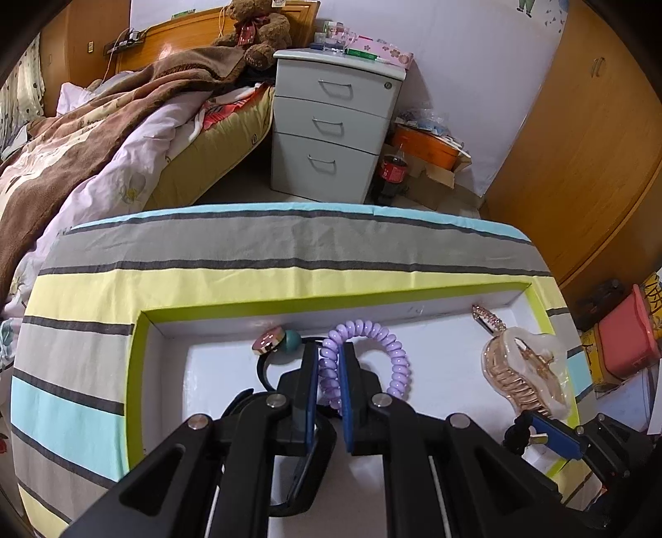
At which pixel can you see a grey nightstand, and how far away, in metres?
(331, 123), 0.701 metres

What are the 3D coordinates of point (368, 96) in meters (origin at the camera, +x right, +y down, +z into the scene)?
(0.120, -0.559, 0.596)

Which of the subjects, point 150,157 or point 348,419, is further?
point 150,157

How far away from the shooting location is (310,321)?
0.449 feet

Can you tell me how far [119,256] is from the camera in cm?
15.3

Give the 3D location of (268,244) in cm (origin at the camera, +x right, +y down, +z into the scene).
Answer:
(-4.2, -2.9, 17.9)

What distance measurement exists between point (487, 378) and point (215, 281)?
0.650 feet

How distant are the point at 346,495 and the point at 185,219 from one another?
0.729ft

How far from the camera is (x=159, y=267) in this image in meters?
0.15

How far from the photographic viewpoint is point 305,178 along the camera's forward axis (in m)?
0.90

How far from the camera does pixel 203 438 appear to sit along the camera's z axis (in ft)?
0.19

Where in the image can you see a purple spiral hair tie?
(393,356)

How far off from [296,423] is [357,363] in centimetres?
3.8

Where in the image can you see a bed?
(104, 136)

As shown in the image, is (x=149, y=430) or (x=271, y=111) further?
(x=271, y=111)

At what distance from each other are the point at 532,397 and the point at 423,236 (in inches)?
6.40

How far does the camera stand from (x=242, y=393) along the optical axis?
115mm

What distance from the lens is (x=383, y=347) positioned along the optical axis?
14.8 centimetres

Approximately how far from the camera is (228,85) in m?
0.59

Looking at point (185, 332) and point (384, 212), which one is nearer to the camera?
point (185, 332)
